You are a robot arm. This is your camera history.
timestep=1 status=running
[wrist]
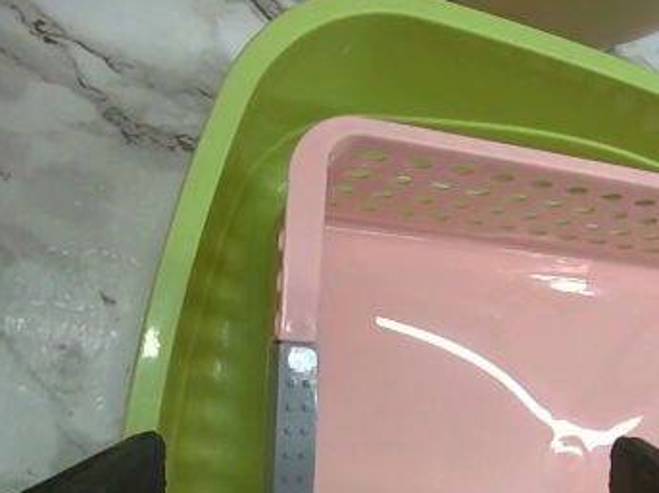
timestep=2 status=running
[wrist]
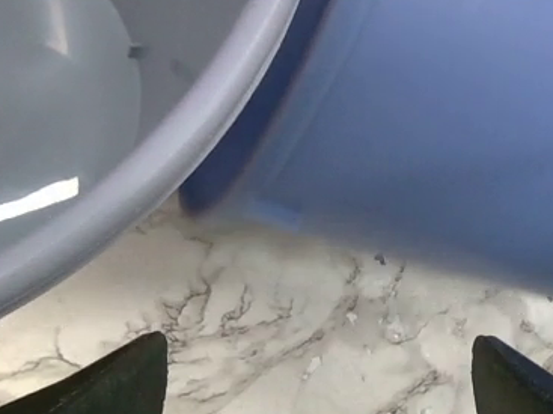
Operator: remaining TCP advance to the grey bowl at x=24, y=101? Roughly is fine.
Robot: 209 mm
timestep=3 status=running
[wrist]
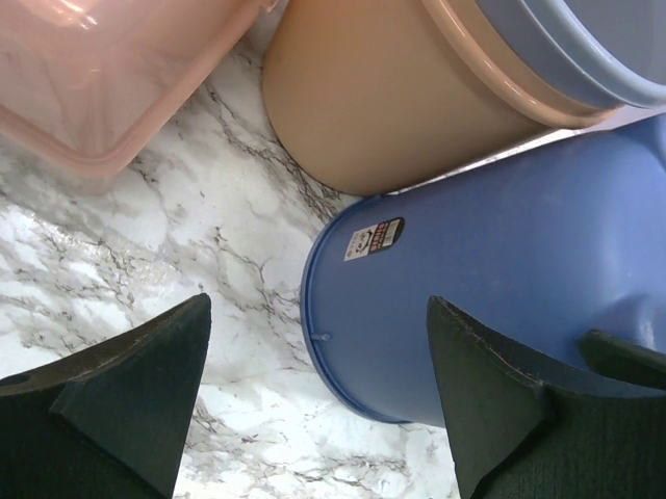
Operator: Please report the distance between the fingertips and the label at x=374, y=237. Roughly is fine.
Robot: 182 mm
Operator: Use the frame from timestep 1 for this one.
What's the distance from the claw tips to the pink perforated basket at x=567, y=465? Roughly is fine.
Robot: 201 mm
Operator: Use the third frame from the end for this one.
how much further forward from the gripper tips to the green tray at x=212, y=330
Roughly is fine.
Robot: 100 mm
